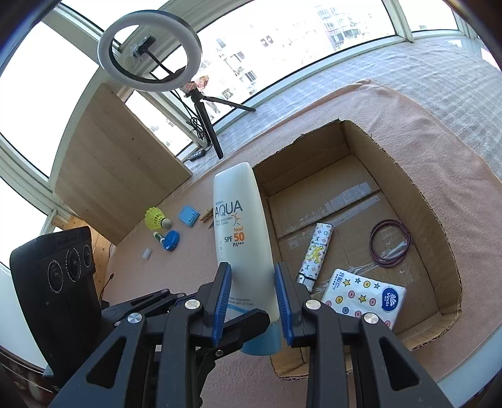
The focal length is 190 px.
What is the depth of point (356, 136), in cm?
20.3
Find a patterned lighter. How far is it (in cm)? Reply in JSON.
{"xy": [317, 251], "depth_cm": 20.7}
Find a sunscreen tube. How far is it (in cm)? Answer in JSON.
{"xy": [242, 238], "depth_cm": 12.3}
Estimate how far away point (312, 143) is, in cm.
24.1
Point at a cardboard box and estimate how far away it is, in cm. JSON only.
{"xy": [405, 196], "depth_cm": 14.7}
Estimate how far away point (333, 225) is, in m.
0.221
